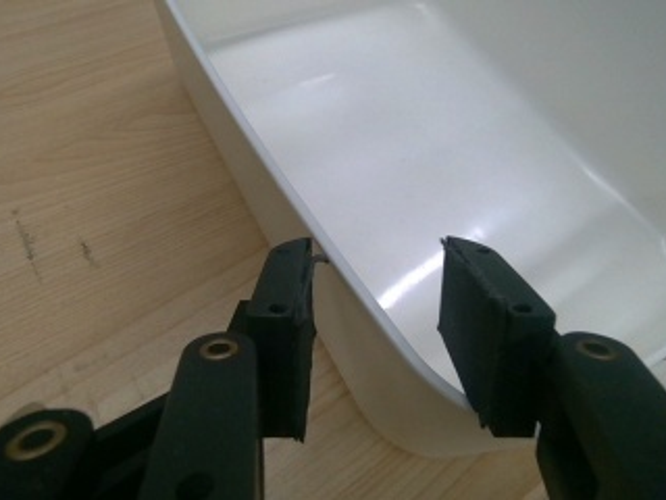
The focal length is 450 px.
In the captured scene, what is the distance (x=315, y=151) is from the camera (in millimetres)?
237

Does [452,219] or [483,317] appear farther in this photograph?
[452,219]

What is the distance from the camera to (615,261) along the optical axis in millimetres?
213

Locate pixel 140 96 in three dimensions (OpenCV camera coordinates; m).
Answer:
(-0.107, -0.085, 0.250)

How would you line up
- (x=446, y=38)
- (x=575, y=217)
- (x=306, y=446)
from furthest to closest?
(x=446, y=38) → (x=575, y=217) → (x=306, y=446)

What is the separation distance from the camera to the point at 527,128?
0.252 m

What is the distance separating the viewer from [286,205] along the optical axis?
0.400 feet

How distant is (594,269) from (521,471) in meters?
0.099

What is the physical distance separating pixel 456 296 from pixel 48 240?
0.187 metres

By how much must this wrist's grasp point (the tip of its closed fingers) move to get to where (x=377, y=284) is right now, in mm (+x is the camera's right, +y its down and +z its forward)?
(11, 8, 89)

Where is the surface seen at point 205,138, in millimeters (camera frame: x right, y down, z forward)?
(-68, -59, 239)

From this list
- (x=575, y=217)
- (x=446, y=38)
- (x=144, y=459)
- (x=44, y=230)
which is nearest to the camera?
(x=144, y=459)

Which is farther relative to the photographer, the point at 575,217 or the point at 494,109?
the point at 494,109

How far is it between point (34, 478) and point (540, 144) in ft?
0.848

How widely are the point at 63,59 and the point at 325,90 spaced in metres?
0.153

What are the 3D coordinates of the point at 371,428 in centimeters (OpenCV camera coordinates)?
(1.5, 6.9, 17.4)

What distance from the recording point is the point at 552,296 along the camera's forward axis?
20.3 centimetres

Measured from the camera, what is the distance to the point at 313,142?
24.0 cm

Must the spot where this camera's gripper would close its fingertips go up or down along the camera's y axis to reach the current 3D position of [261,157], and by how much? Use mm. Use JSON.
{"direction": "up", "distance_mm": 33}

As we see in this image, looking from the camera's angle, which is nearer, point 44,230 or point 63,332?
point 63,332

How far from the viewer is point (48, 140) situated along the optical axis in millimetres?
228

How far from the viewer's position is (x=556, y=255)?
21.4 cm

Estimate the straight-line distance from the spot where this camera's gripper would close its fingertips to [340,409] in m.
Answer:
0.084

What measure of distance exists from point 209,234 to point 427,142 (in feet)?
0.405

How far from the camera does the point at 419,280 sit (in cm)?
20.5

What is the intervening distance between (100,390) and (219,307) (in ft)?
0.176

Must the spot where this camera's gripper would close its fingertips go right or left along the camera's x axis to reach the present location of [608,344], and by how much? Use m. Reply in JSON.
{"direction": "right", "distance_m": 0.033}
